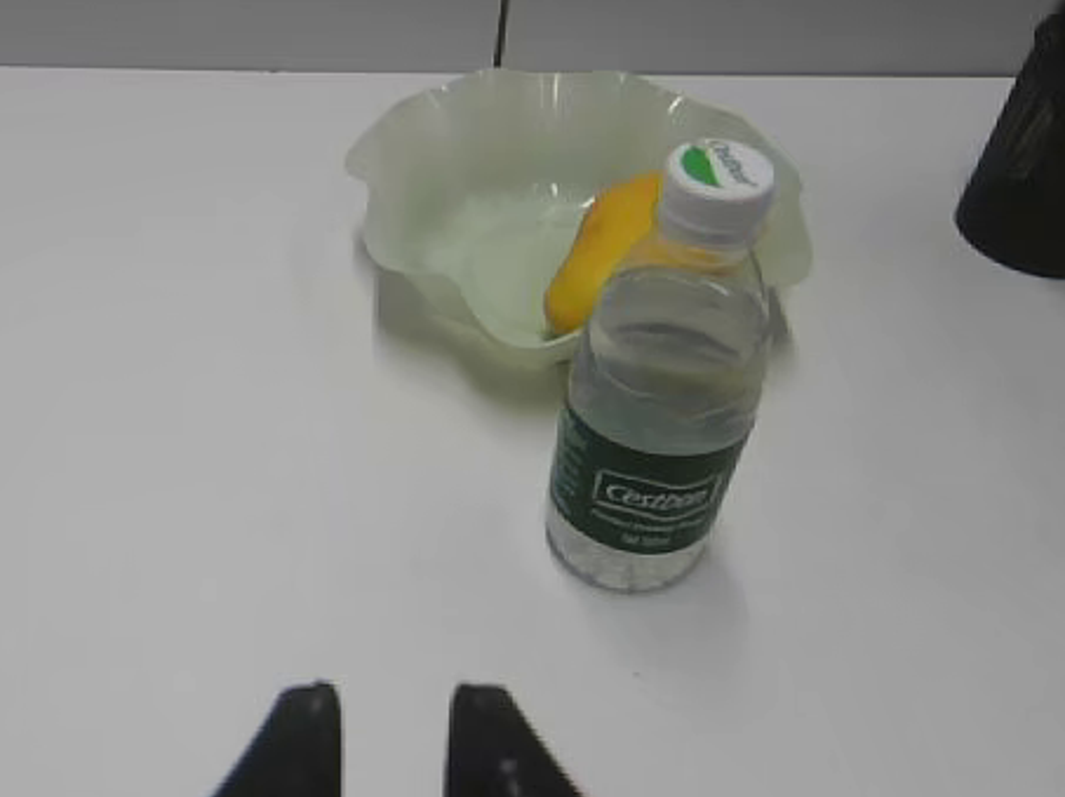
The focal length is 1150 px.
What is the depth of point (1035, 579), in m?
0.45
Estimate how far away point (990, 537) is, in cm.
46.1
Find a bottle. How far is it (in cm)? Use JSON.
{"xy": [673, 356], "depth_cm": 35.7}
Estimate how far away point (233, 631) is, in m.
0.42
